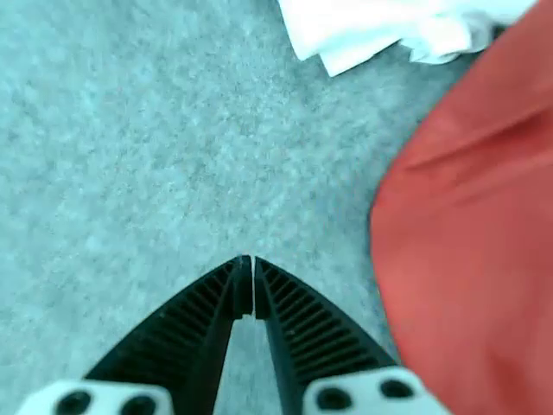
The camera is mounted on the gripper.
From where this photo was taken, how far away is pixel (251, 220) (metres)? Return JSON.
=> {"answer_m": 0.194}
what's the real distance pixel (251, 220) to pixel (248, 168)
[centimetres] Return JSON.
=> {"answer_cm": 2.7}
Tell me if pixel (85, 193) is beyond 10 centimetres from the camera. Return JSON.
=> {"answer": true}
